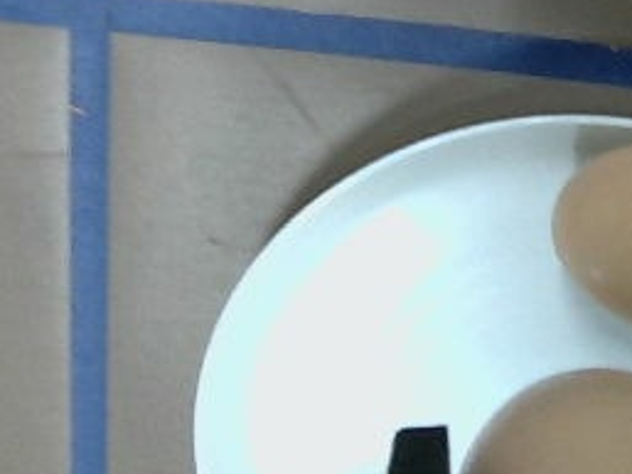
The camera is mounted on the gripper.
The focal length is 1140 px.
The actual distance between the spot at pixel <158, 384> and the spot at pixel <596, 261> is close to 12.5 centimeters.
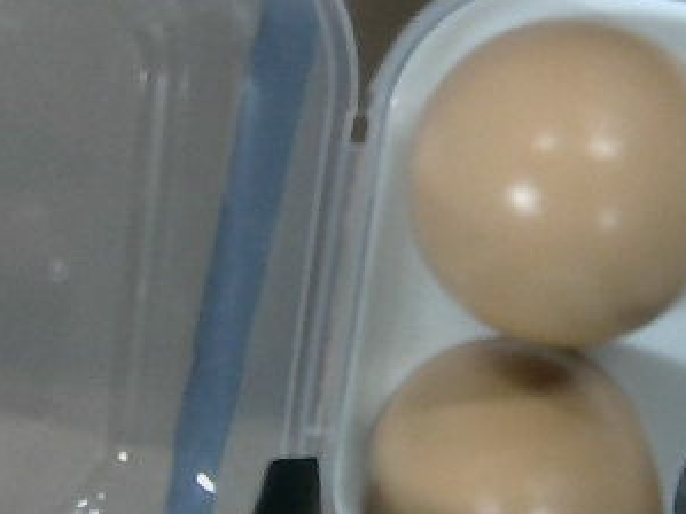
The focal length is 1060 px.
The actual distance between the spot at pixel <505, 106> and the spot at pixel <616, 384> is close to 5.0 centimeters.
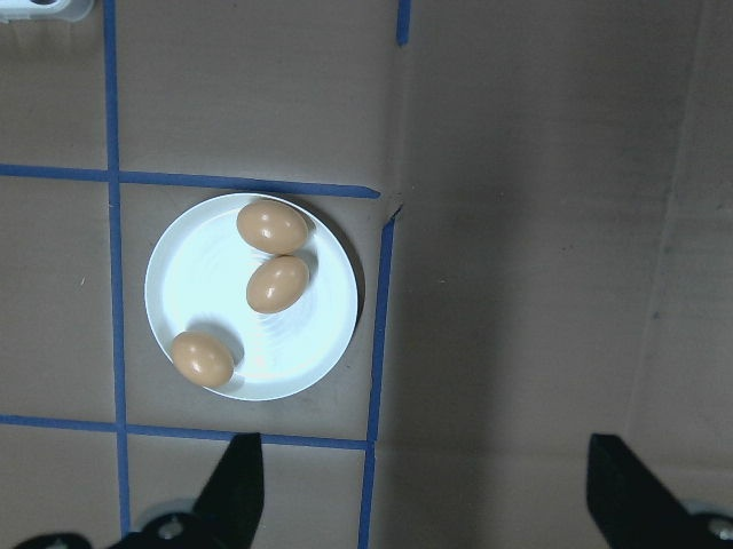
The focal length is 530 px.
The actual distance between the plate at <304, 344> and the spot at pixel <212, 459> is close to 14.8 centimeters.
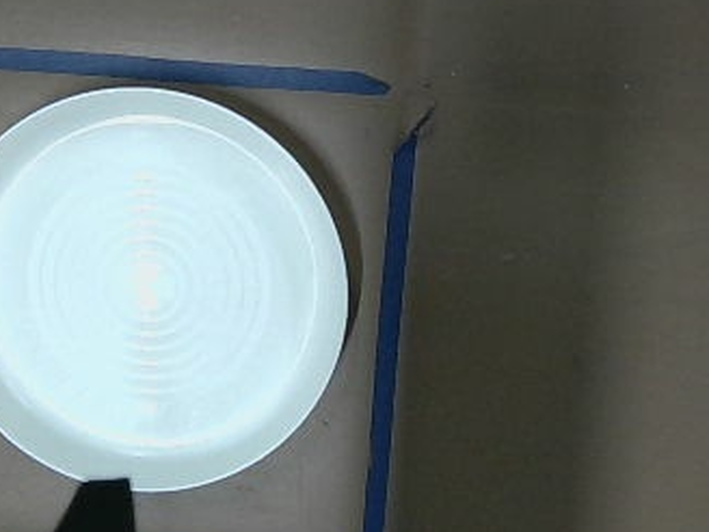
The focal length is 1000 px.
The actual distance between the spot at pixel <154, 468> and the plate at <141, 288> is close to 8.3 centimeters.
